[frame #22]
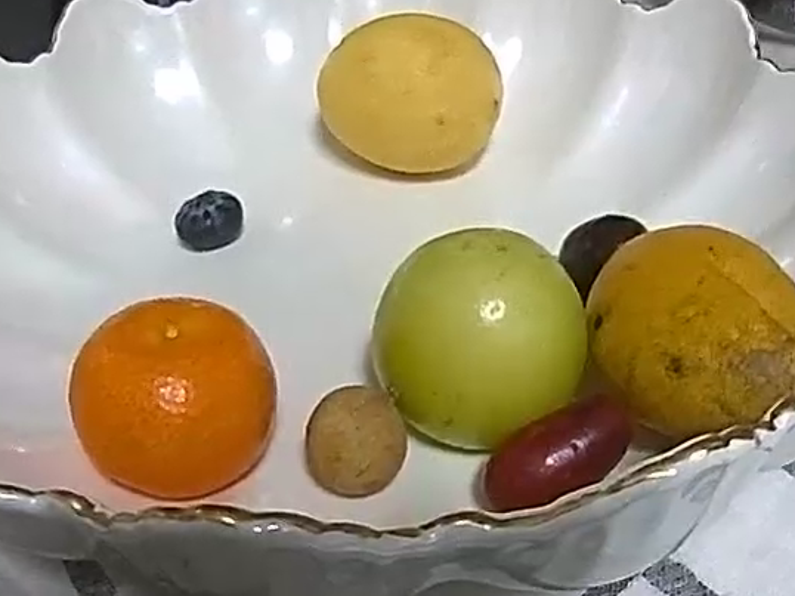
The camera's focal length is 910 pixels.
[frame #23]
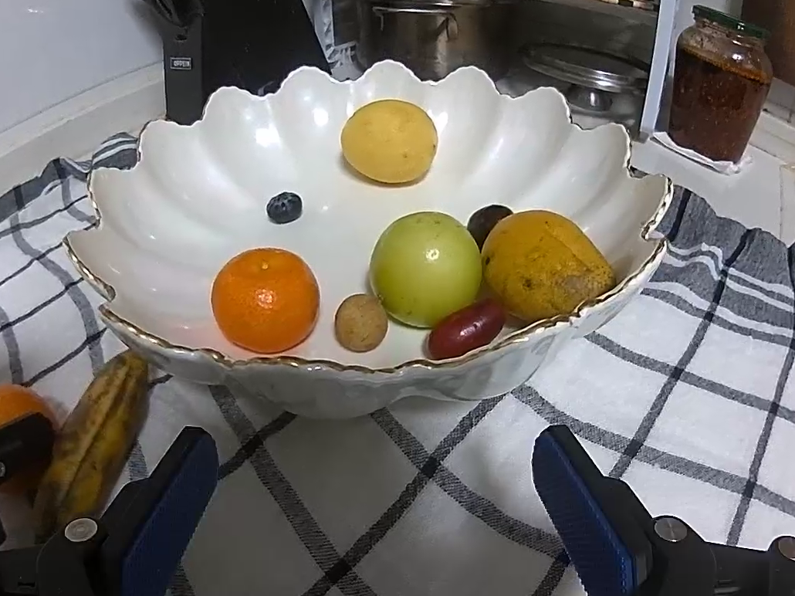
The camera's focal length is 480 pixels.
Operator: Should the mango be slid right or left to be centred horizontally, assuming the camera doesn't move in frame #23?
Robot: left
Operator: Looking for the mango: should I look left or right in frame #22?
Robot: right
